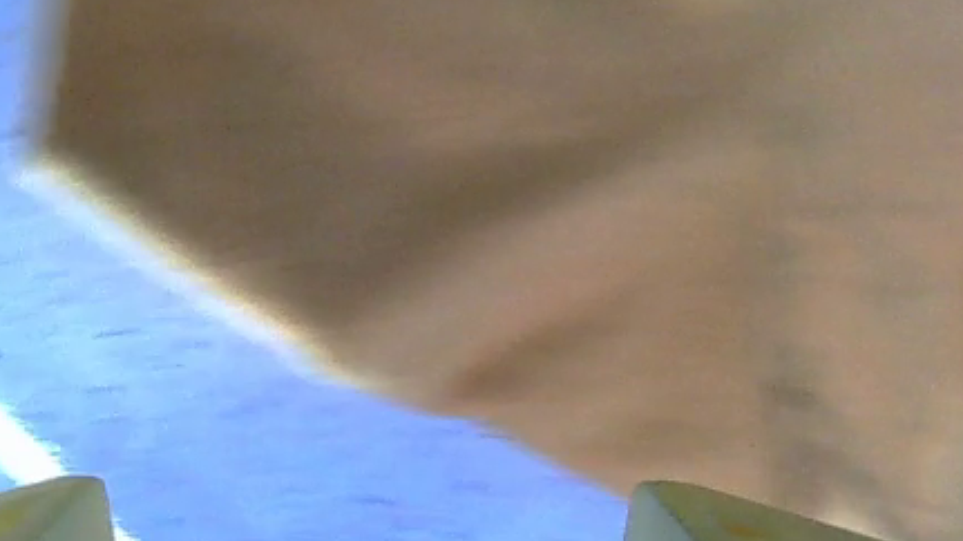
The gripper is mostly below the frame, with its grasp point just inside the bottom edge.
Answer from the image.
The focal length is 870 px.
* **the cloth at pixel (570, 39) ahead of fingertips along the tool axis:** 7.9 centimetres
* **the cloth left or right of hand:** Right
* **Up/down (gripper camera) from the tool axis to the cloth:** Up
